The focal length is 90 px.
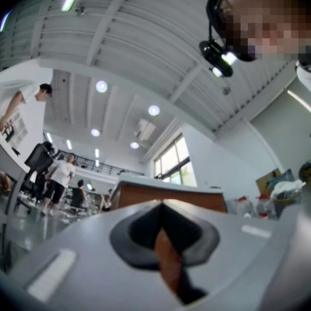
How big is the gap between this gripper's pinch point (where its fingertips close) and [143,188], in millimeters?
171

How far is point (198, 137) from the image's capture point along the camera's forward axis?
3335 millimetres

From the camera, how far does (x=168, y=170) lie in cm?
487.1

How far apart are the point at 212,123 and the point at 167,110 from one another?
1.510 meters

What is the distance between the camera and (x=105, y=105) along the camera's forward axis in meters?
4.858

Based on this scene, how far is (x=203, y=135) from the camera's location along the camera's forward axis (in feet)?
10.280

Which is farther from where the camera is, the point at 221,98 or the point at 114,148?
the point at 114,148

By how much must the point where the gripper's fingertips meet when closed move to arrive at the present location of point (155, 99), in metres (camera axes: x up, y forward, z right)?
(1.186, 1.581, -0.028)

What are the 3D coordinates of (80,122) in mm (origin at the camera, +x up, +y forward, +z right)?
(2433, 5531, -5512)

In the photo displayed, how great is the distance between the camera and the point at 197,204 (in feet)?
1.102

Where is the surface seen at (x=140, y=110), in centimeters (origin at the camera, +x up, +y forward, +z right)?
(263.1, 497.0, -91.6)

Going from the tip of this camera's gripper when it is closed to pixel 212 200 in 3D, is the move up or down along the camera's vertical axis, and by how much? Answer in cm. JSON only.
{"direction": "down", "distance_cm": 18.0}

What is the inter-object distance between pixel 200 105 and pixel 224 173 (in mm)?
1909

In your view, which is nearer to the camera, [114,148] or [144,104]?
[144,104]

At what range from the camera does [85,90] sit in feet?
12.754

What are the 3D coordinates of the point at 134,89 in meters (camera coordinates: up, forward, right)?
(1.262, 1.514, -0.412)

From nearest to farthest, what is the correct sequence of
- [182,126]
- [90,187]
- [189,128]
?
[189,128], [182,126], [90,187]

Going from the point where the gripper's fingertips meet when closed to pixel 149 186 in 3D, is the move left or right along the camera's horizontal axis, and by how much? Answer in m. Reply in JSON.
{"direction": "left", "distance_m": 0.034}

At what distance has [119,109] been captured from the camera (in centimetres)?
496.5

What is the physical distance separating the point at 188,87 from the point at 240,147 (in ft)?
6.627

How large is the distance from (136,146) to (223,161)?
5.208 m

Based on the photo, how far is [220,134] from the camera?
249.8 centimetres

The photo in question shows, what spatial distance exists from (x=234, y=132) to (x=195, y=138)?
1.516 metres

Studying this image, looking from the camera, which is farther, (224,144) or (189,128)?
(189,128)

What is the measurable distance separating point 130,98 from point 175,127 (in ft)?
9.545

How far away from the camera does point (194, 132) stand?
141.43 inches

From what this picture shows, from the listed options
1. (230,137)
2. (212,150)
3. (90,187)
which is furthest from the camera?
(90,187)
